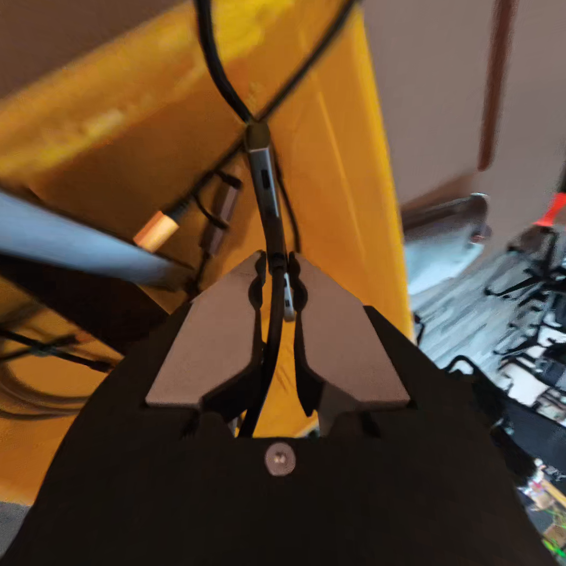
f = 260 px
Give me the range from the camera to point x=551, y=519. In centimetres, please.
About 418 cm
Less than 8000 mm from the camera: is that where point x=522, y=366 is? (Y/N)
Y
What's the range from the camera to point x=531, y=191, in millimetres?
About 365 mm
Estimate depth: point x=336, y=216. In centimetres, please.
About 17 cm
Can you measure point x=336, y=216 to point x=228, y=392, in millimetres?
About 131 mm
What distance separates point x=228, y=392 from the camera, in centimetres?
About 7 cm
